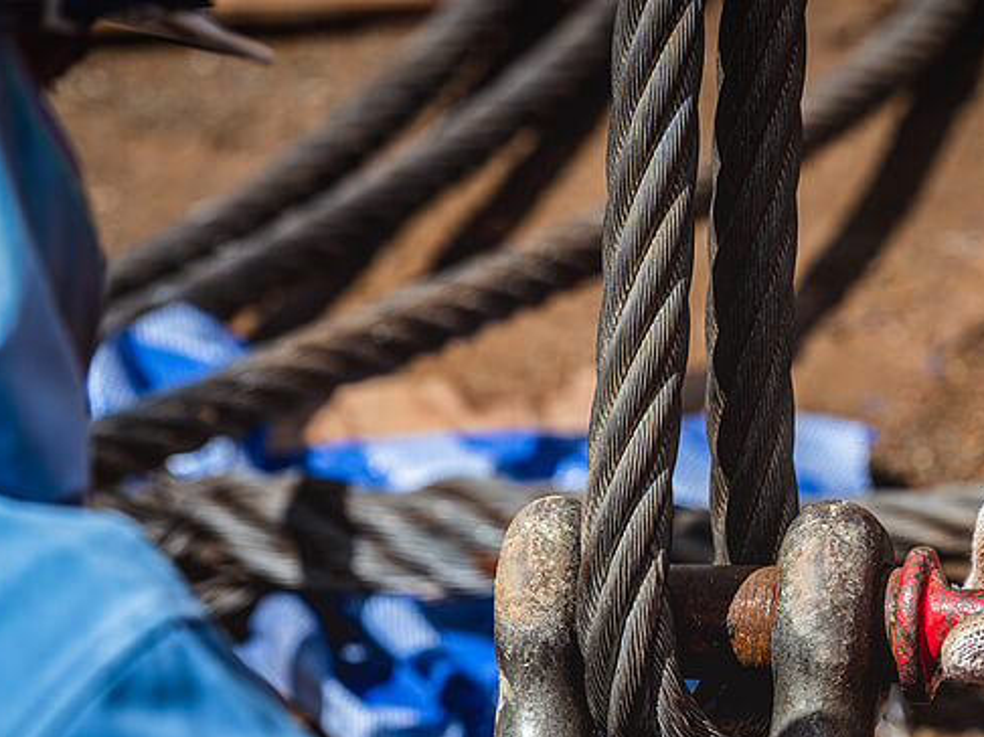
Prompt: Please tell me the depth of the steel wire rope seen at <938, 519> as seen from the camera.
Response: Approximately 1122 millimetres.

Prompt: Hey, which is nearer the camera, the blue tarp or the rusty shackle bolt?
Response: The rusty shackle bolt.

